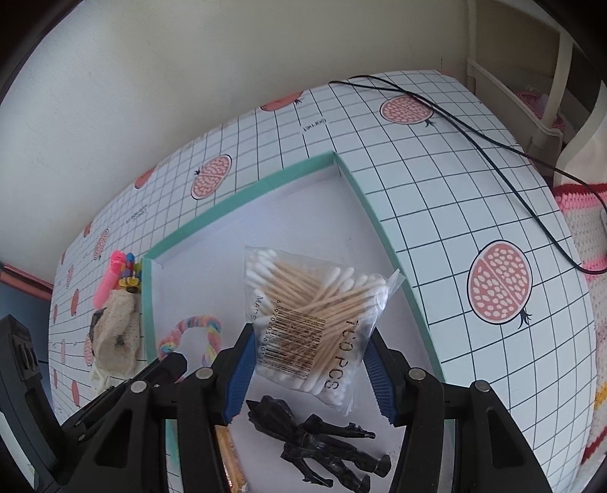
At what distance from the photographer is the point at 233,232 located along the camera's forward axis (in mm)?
227

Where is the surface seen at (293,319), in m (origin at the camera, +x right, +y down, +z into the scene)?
(-0.007, 0.028, 0.104)

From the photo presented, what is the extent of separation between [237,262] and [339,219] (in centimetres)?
10.2

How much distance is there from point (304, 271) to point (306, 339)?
0.03 m

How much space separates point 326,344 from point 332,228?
116 mm

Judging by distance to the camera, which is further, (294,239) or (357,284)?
(294,239)

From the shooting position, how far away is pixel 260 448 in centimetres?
14.1

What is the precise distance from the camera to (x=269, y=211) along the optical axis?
22.2cm

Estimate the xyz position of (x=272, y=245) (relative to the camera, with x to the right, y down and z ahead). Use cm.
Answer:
(-3.1, -1.3, 20.7)

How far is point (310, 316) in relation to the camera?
103 millimetres

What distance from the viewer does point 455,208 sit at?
0.17m

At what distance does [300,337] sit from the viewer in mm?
103

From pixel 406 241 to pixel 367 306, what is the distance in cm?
10.1

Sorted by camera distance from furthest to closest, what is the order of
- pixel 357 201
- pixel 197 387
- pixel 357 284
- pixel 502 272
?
pixel 357 201, pixel 502 272, pixel 357 284, pixel 197 387

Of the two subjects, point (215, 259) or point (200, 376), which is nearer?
point (200, 376)

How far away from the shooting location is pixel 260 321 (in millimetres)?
107

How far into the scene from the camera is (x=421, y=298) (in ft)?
0.52

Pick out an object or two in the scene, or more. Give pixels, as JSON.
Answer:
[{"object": "black cable", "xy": [487, 157]}]
